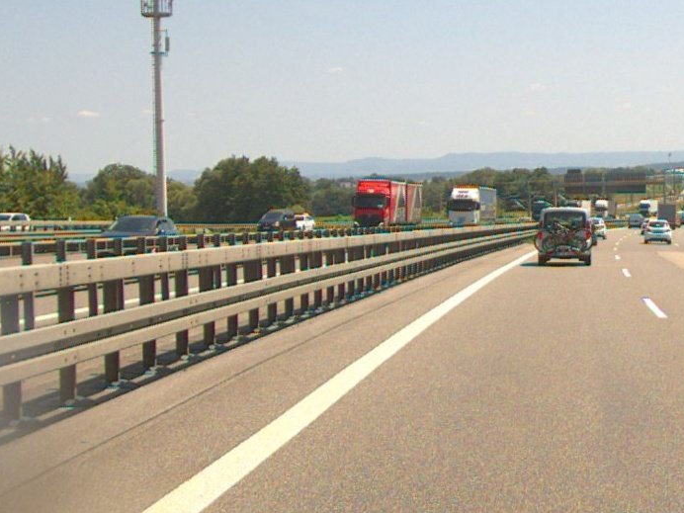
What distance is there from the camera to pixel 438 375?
15.7 metres

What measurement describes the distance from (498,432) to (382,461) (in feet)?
5.04

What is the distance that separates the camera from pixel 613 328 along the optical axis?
2210cm

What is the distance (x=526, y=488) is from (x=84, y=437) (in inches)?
153

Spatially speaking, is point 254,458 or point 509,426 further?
point 509,426

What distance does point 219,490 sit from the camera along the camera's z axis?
9.33 m

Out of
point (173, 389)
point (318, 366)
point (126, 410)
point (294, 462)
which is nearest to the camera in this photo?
point (294, 462)

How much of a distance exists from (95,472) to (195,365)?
22.9ft

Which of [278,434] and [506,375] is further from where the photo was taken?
[506,375]

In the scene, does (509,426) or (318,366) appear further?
(318,366)

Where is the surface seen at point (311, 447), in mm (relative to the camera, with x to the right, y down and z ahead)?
(-203, 1261, 11291)

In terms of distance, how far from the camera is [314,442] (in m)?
11.4

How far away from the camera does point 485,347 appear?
19200 millimetres

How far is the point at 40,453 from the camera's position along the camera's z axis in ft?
35.8

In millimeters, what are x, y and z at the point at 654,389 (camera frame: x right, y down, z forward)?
(2806, 1161, 14222)

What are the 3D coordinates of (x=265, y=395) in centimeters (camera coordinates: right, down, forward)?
(-65, 116, 1428)

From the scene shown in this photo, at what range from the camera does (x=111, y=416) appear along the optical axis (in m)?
12.9

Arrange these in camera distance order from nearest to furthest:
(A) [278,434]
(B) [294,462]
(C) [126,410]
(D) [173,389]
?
(B) [294,462]
(A) [278,434]
(C) [126,410]
(D) [173,389]

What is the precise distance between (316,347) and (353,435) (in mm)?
7588

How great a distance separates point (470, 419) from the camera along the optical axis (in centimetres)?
1247

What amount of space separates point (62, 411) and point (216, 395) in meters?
1.49

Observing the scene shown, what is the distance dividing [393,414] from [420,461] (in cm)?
251

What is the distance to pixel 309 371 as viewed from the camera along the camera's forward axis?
1634 cm
